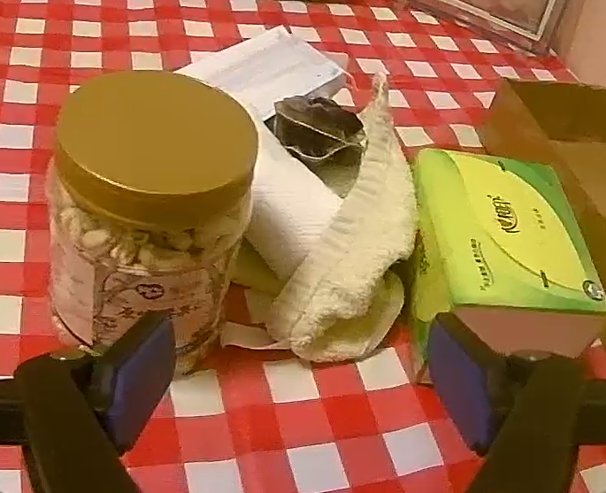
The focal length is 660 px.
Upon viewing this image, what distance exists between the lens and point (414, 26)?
70.9cm

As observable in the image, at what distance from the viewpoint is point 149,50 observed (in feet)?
1.871

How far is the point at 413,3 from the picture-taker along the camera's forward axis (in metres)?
0.738

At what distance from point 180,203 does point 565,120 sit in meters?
0.446

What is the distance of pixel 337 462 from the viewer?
0.338m

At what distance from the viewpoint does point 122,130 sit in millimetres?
282

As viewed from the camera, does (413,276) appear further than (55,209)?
Yes

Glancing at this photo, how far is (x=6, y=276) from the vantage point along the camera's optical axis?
37.2 centimetres

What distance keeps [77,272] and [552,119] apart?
1.500 ft

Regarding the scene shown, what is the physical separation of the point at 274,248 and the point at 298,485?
139 millimetres

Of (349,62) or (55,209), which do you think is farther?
(349,62)

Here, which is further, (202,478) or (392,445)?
(392,445)

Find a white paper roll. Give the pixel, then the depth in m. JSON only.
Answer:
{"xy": [295, 207], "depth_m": 0.390}

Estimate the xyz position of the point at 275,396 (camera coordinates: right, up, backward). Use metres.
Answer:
(-0.015, -0.083, -0.359)

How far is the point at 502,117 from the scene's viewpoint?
536mm

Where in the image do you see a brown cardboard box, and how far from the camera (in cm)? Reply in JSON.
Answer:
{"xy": [570, 119], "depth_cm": 58.6}

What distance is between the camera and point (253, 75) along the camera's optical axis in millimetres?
461

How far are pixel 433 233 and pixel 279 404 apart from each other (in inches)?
5.06

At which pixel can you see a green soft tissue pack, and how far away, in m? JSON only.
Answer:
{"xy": [508, 242], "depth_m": 0.355}

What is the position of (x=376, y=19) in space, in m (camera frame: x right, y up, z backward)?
(0.082, 0.251, -0.702)

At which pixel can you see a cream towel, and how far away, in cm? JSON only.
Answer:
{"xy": [357, 242], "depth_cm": 37.3}
